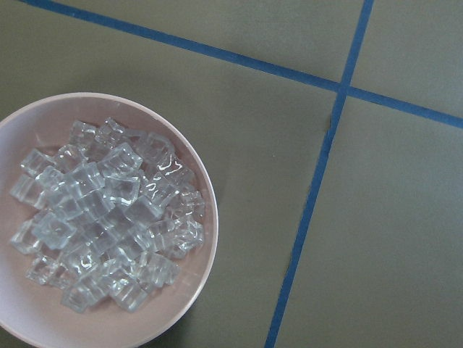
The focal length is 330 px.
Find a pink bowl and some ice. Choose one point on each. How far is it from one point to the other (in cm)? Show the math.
Pink bowl: pixel (32, 315), depth ≈ 28.6 cm
Ice: pixel (37, 161), depth ≈ 29.7 cm
Gap across the image ≈ 13.2 cm
Depth gap = 29.7 − 28.6 = 1.1 cm
Distance = √(gap across the image² + depth gap²) = √(13.2² + 1.1²) = 13.2 cm
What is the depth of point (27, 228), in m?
0.303
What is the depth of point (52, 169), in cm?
29.6
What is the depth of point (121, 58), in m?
0.345
